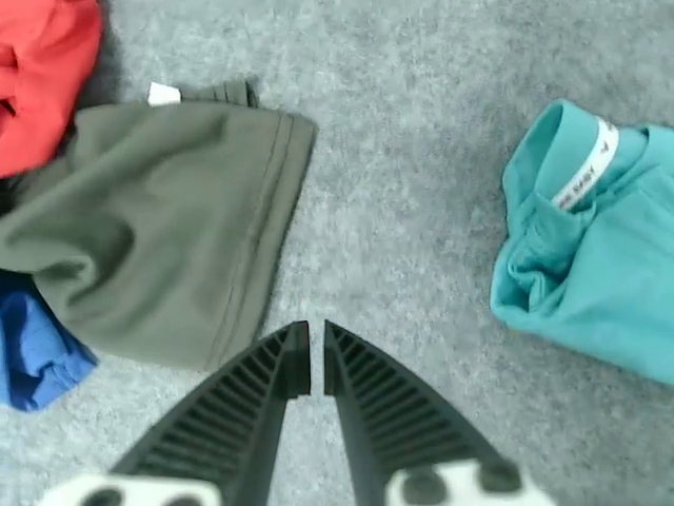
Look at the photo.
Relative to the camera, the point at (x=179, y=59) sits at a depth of 26 cm.
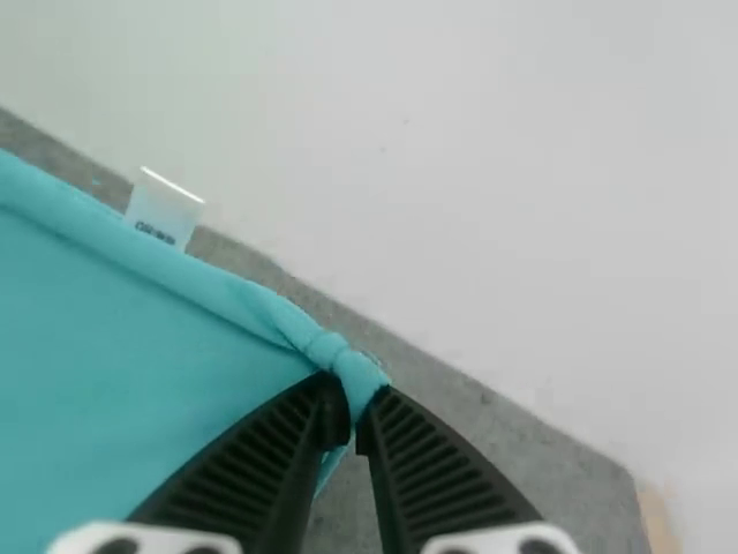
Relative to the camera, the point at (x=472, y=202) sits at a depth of 29 cm.
